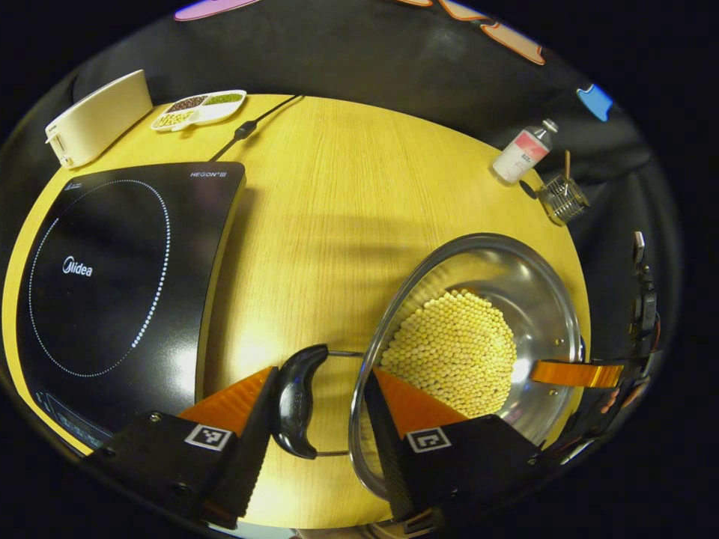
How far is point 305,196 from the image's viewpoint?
0.229m

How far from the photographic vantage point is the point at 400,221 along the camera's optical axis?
9.73 inches

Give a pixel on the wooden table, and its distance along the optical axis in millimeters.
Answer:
(325,195), 236 millimeters

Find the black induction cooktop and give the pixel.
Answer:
(122, 276)

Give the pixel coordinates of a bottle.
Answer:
(524, 153)

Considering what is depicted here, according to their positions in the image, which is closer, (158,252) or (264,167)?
(158,252)

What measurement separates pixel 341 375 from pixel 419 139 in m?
0.385

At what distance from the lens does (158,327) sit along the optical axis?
107 millimetres

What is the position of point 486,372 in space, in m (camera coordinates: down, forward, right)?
(0.113, 0.194, 0.131)

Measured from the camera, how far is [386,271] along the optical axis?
0.722ft

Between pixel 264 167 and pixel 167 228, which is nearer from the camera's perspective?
pixel 167 228

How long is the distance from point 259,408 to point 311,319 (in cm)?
10.3

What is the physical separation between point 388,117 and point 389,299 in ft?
1.160

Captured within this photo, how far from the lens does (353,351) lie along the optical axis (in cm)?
18.5

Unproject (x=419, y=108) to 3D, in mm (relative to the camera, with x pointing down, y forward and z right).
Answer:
(-340, 345, 126)

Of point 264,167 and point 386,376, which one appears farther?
point 264,167

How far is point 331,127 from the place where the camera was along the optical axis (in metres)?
0.287

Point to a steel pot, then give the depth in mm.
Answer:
[520,285], 202 mm

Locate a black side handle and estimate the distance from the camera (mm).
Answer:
(299, 400), 104 mm

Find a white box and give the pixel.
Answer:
[96, 116]

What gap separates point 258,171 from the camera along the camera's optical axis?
227mm

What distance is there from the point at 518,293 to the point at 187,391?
0.294 m

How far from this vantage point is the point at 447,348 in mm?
193
